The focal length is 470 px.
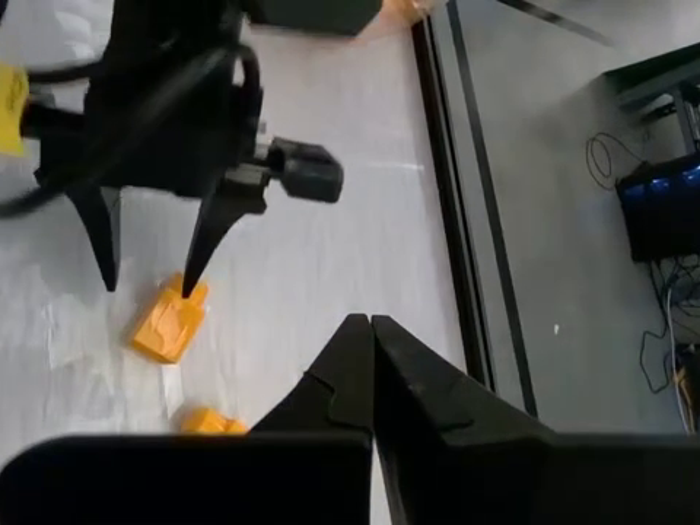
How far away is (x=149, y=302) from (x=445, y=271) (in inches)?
11.53

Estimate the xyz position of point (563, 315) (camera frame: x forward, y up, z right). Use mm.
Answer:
(2125, -232, 926)

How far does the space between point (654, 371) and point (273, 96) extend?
272.8 cm

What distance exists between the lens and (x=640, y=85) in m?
2.803

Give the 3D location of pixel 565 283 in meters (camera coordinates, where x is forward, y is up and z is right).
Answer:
(2.183, -0.095, 0.958)

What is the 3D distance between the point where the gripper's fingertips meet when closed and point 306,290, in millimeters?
281

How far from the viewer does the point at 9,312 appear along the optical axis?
0.263m

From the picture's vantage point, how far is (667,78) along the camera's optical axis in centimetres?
267.8

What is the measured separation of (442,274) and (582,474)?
1.497 feet

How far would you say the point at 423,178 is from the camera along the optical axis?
49.7 cm

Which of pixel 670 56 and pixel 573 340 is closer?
pixel 573 340

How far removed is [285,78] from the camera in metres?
0.417

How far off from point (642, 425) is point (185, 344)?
2629 millimetres

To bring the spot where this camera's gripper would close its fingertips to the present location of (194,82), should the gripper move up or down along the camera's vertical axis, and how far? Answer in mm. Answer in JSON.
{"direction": "up", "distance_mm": 87}

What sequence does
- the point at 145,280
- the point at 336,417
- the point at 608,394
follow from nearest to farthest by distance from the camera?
the point at 336,417 < the point at 145,280 < the point at 608,394

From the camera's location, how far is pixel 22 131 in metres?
0.197

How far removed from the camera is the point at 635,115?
2976 millimetres

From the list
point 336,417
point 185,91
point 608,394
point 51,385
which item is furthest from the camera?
point 608,394

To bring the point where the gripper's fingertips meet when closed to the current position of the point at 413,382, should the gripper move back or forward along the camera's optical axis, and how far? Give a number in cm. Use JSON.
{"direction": "back", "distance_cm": 3.7}

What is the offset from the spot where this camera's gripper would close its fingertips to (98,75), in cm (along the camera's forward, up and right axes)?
(8.3, 9.8, -11.0)

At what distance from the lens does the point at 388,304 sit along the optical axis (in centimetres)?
43.7

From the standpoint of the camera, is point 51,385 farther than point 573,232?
No

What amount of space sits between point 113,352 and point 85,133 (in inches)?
6.02

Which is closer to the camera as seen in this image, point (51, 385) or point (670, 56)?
point (51, 385)

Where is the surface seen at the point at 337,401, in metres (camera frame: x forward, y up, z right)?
(0.065, -0.019, -0.002)

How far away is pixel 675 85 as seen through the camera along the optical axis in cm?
265.5
